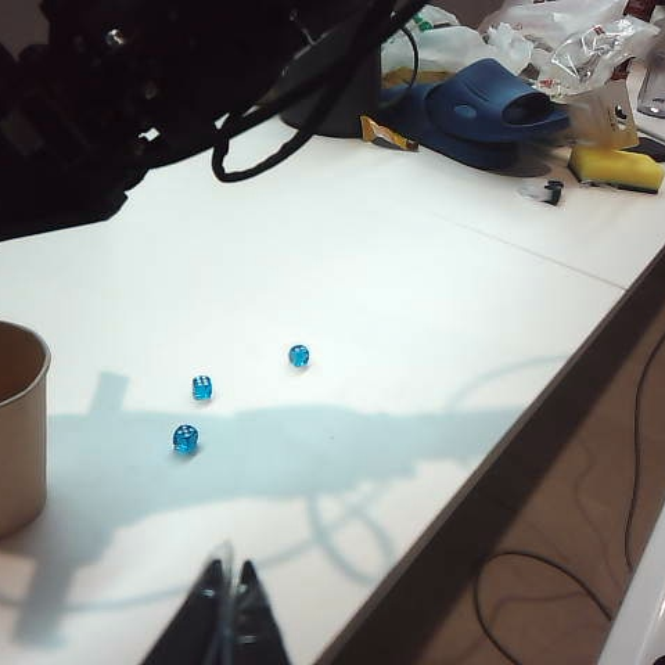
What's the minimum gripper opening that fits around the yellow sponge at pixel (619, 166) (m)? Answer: about 0.046 m
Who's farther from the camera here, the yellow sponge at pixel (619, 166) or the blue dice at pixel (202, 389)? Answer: the yellow sponge
